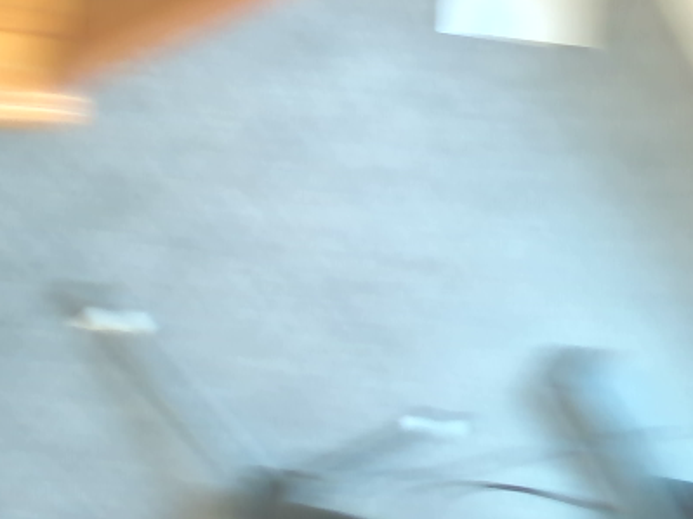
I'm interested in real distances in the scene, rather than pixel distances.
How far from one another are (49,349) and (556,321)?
0.80 m

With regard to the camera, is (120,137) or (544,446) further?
(544,446)

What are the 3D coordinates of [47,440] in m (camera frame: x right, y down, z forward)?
(-0.323, 0.195, 1.147)

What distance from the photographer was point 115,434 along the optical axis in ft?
3.92

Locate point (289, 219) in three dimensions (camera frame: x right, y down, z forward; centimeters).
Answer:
(-7.0, -4.9, 129.2)

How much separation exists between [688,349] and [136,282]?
105.9cm

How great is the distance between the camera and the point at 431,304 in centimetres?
144.9

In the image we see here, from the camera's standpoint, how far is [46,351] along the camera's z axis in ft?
3.74

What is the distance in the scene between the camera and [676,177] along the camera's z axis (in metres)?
1.81

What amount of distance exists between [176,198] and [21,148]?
0.18 metres

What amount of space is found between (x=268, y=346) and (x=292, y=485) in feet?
0.55

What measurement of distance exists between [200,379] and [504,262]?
20.79 inches

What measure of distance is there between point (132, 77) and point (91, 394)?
14.11 inches

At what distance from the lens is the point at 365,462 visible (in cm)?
136.8

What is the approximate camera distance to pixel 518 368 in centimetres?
156.6

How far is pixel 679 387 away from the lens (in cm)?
181.9

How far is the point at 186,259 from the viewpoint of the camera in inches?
47.57

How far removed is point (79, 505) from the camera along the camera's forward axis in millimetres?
1172

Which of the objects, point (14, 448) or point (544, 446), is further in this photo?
point (544, 446)

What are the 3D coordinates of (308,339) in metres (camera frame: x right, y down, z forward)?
(-0.047, 0.099, 1.311)
